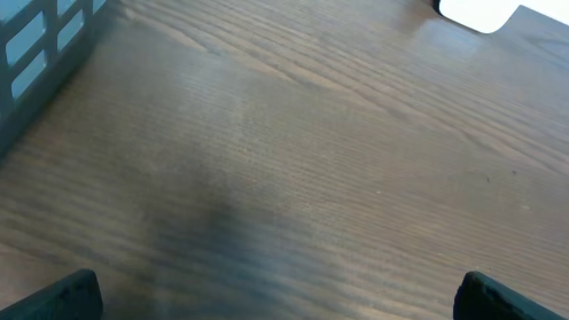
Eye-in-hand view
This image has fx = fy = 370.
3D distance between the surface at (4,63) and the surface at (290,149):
16.9 cm
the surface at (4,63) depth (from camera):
14.3 cm
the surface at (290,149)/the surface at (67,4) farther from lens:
the surface at (290,149)
